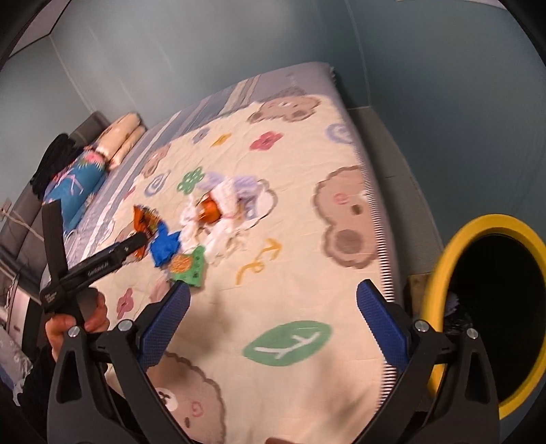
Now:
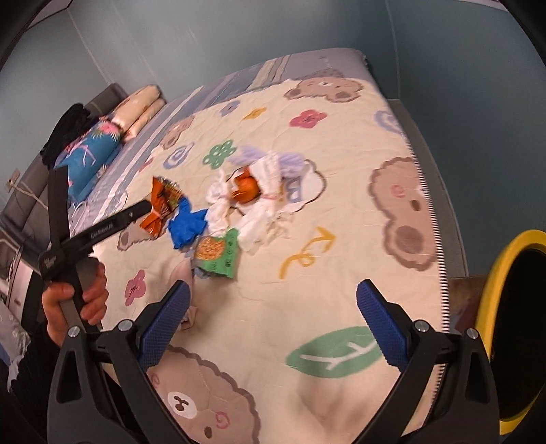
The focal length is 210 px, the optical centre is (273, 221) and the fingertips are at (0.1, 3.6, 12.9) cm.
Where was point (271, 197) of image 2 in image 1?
[229, 216]
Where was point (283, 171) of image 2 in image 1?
[238, 193]
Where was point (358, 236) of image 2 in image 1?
[300, 243]
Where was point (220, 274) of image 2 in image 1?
[190, 284]
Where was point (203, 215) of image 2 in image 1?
[177, 237]
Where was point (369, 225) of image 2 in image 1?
[310, 233]
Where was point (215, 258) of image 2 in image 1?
[184, 271]
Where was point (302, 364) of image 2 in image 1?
[256, 355]
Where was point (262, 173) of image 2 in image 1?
[221, 196]
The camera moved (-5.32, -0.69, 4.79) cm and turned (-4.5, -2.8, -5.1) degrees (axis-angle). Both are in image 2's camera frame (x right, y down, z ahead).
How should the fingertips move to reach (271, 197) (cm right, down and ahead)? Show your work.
In image 1: (229, 216)
Lens distortion: small
Corrected for the turn = (229, 216) rotated by (4.5, 2.8, 5.1) degrees = (241, 196)
Parallax in x = 241 − 271 = -30 px
Pixels from centre = 241 − 273 = -32 px
Depth = (focal length × move right − pixels from centre × move ahead) ÷ parallax = (210 × (-5.32) − (-32) × 4.79) ÷ (-30) = (-1117.2 − (-153.28)) ÷ (-30) = -963.92 ÷ (-30) = 32.1 cm
Right of the camera ≈ -0.4 cm
Down from the camera ≈ -3.8 cm
From the fingertips = (right, down, depth) − fingertips = (-0.4, -3.8, 32.1) − (0.1, 3.6, 12.9) = (-0.5, -7.4, 19.2) cm
If I closed now, would that point be between the fingertips? no
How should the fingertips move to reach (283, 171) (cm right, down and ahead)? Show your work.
In image 1: (238, 193)
Lens distortion: small
Corrected for the turn = (238, 193) rotated by (4.5, 2.8, 5.1) degrees = (251, 174)
Parallax in x = 251 − 283 = -32 px
Pixels from centre = 251 − 273 = -22 px
Depth = (focal length × move right − pixels from centre × move ahead) ÷ parallax = (210 × (-5.32) − (-22) × 4.79) ÷ (-32) = (-1117.2 − (-105.38)) ÷ (-32) = -1011.82 ÷ (-32) = 31.6 cm
Right of the camera ≈ 1.5 cm
Down from the camera ≈ -7.7 cm
From the fingertips = (right, down, depth) − fingertips = (1.5, -7.7, 31.6) − (0.1, 3.6, 12.9) = (1.4, -11.3, 18.7) cm
If I closed now, would that point be between the fingertips? no
